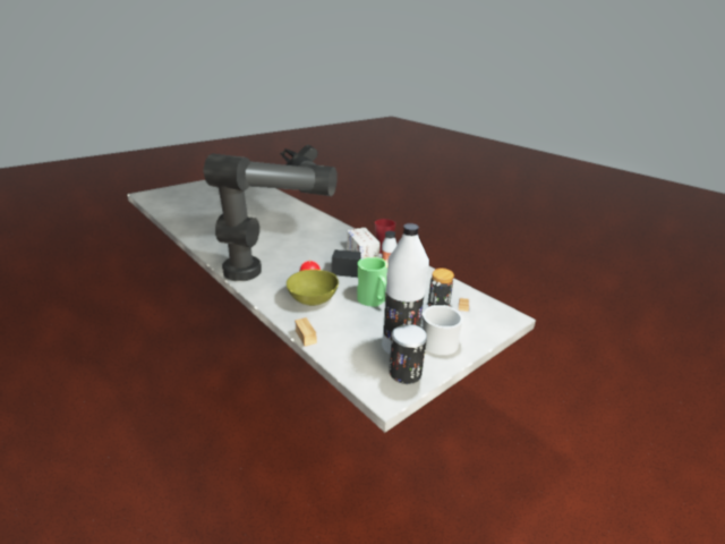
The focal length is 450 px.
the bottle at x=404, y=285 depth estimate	0.9 m
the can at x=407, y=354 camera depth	0.9 m
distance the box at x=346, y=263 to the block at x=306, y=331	0.3 m
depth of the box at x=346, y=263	1.3 m
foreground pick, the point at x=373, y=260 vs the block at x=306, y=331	the block at x=306, y=331
